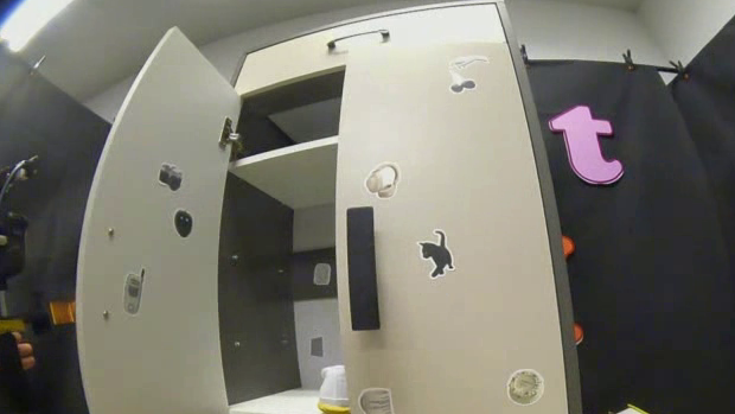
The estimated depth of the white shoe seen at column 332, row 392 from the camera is 47 cm.
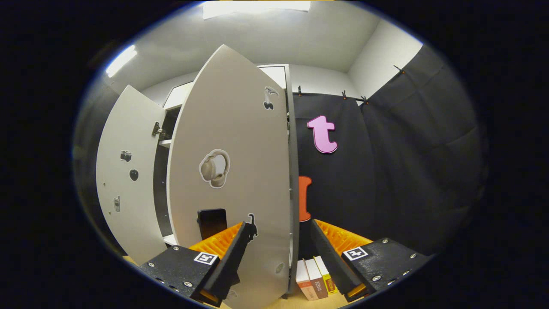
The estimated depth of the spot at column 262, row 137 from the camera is 26 cm.
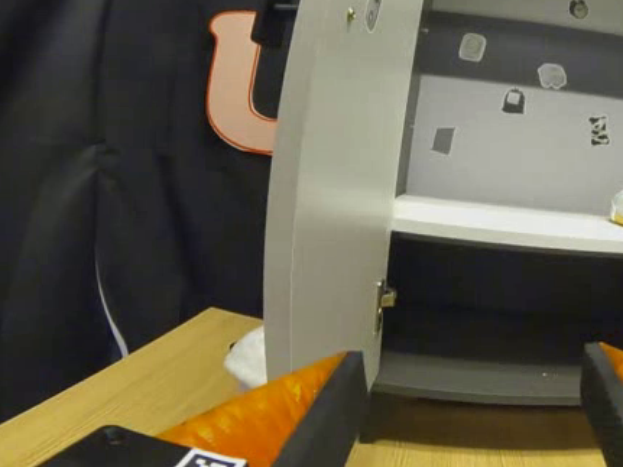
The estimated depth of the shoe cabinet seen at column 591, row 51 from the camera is 47 cm.
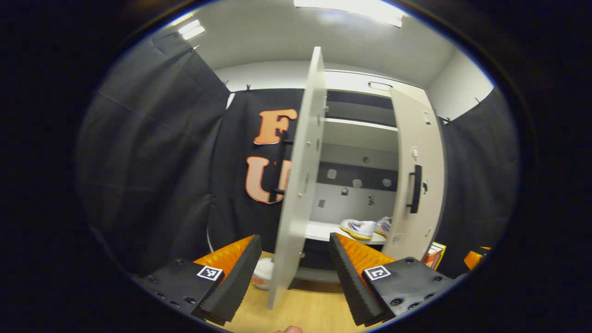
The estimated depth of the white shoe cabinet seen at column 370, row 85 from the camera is 47 cm.
